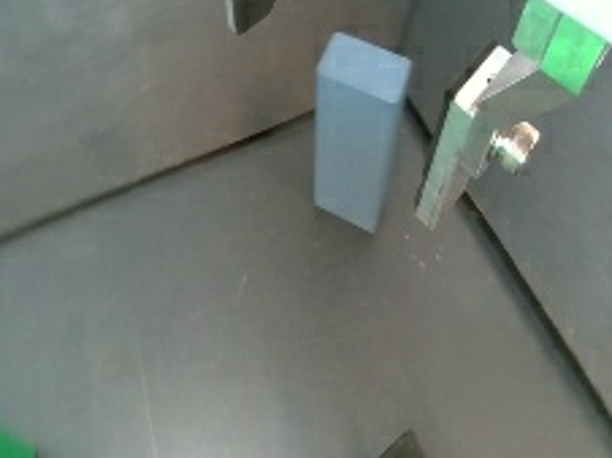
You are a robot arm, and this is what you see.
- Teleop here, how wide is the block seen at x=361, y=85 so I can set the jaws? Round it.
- 2 inches
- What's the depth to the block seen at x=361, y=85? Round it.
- 10 inches
